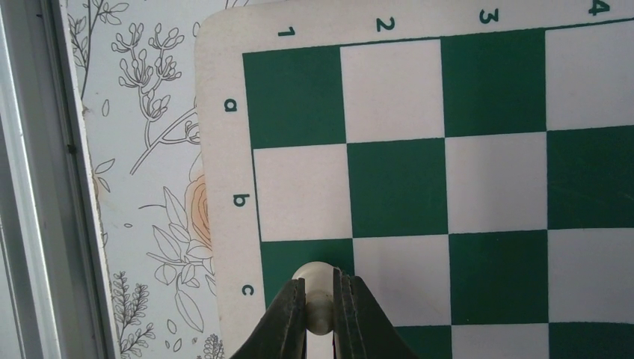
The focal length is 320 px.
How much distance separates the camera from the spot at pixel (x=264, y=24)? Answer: The distance from the camera to the spot at pixel (x=264, y=24) is 12.3 centimetres.
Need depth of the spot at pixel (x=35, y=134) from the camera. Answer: From the viewpoint of this photo, the spot at pixel (x=35, y=134) is 13.5 centimetres away.
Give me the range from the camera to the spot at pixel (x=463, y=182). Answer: The camera is separated from the spot at pixel (x=463, y=182) by 12.2 centimetres.
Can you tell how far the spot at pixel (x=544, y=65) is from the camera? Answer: Measured from the camera, the spot at pixel (x=544, y=65) is 11.6 centimetres away.
